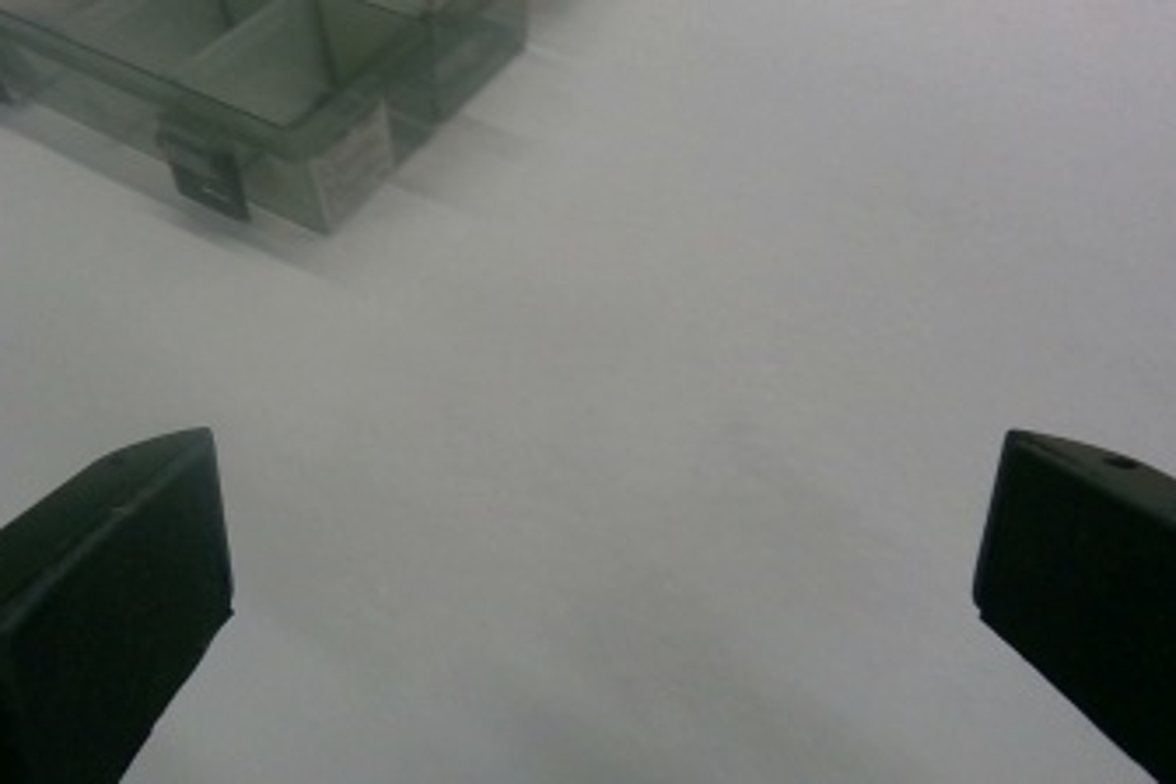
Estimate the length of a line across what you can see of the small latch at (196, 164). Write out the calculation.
Real size ≈ 2.9 cm
Opposite edges: (159, 146), (244, 188)
Size in pixels = √((244 − 159)² + (188 − 146)²) = 95 px
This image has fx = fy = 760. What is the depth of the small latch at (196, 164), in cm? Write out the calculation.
Depth = focal length × real size ÷ size in pixels = 760 × 2.9 ÷ 95 = 23.2 cm
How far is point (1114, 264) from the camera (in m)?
0.24
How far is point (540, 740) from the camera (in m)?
0.16
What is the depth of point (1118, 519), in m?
0.07
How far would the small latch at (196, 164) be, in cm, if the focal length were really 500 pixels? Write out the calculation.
Depth = focal length × real size ÷ size in pixels = 500 × 2.9 ÷ 95 = 15.3 cm
